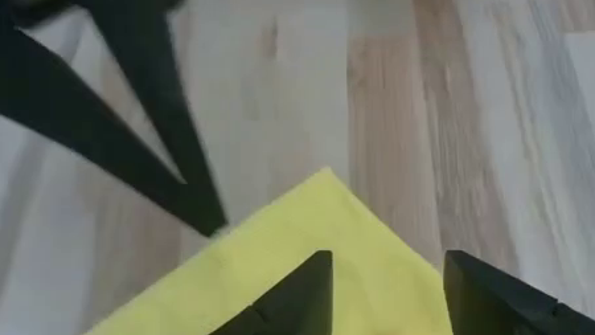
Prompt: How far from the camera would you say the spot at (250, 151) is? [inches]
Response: 9.6 inches

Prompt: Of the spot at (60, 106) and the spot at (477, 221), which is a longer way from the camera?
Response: The spot at (477, 221)

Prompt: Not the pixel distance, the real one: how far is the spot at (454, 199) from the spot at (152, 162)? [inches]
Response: 5.9 inches

